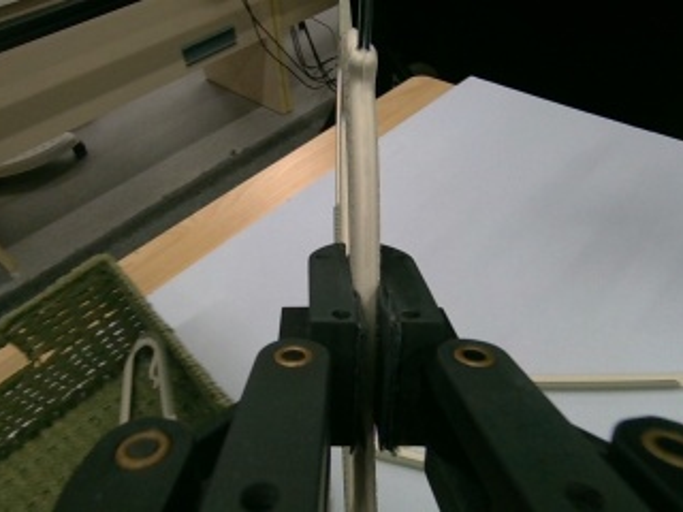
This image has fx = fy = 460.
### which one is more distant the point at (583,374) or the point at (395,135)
the point at (395,135)

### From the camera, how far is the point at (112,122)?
1923 mm

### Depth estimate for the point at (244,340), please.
435 mm

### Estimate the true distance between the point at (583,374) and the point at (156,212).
1404 mm

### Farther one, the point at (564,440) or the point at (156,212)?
the point at (156,212)

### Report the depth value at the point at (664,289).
449 mm

